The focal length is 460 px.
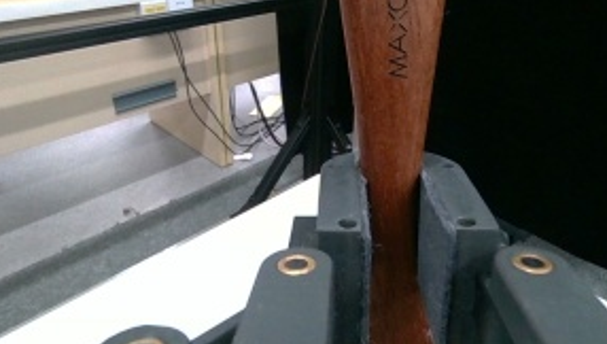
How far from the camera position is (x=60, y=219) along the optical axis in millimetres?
1810

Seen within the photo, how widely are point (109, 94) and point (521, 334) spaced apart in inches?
67.88

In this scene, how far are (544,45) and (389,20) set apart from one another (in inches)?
37.57

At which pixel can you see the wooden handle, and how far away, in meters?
(397,47), 0.083 meters

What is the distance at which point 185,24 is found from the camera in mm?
1235

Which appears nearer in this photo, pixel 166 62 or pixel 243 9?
pixel 243 9

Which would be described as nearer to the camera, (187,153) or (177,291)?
(177,291)

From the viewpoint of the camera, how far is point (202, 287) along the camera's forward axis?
540 millimetres

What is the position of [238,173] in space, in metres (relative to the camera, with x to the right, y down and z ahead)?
(-0.283, 0.004, 2.079)

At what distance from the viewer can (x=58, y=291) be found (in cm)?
150.4

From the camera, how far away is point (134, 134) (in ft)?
7.89

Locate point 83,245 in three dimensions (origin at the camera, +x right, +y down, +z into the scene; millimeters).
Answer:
(-769, 258, 1685)

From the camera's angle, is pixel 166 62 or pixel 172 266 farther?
pixel 166 62

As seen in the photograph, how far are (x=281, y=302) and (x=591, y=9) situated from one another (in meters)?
0.96

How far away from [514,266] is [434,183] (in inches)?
1.03

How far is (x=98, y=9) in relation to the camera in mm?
1413

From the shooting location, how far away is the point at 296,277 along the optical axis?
2.68 inches

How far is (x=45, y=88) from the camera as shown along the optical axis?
58.31 inches
